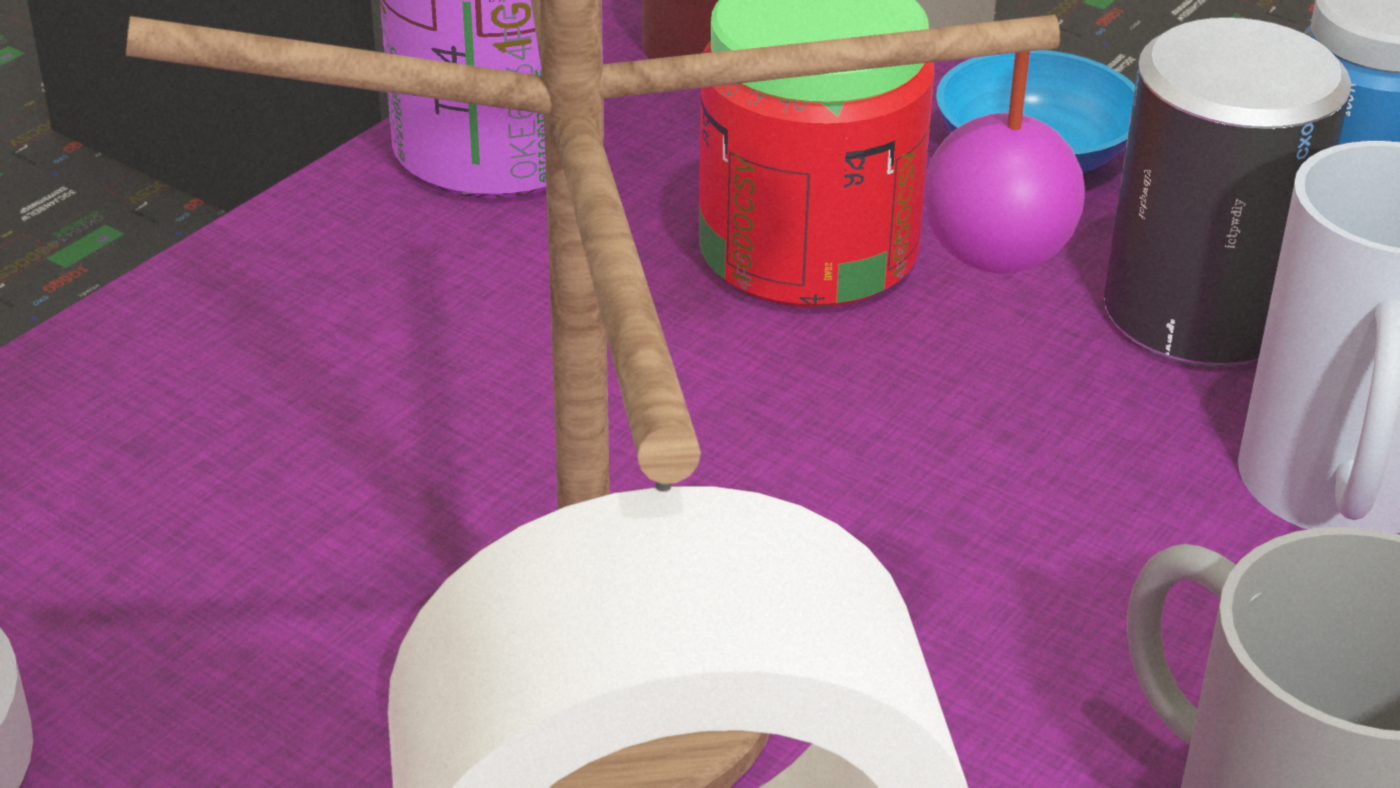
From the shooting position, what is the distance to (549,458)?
2.570 feet

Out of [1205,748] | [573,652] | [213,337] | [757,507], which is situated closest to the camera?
[573,652]

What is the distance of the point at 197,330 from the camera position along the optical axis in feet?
2.760

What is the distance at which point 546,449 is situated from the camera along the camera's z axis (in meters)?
0.787

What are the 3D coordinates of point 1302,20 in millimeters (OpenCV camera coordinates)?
(803, -498, 2976)

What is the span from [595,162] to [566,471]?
0.131 meters

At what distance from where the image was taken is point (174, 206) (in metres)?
2.583

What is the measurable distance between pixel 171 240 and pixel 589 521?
221.3 centimetres

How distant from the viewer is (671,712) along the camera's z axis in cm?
37.2

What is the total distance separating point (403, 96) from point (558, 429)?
1.042 ft

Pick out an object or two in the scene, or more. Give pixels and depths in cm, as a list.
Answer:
- mug (1301, 641): 63.0 cm
- jar (814, 158): 81.0 cm

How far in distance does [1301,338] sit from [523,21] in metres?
0.324

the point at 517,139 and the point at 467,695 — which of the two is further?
the point at 517,139

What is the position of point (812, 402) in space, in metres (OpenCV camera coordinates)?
(0.041, 0.003, 0.811)

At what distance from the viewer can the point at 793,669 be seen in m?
0.373

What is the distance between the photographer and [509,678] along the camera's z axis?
1.246ft

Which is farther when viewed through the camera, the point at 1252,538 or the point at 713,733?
the point at 1252,538

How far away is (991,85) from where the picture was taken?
0.966 metres
